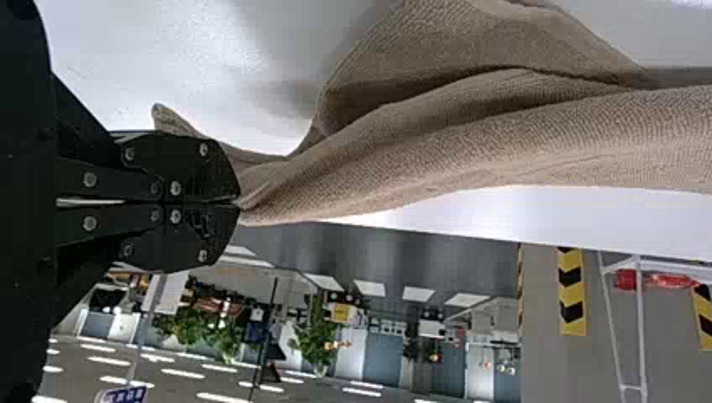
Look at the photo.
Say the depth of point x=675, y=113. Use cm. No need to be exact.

20 cm

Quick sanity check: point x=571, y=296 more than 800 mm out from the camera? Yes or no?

yes

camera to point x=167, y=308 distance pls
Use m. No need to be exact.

6.71 m

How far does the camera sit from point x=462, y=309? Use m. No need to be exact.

8.76 m

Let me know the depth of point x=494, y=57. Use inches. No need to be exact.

8 in

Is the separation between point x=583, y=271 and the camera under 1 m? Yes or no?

no

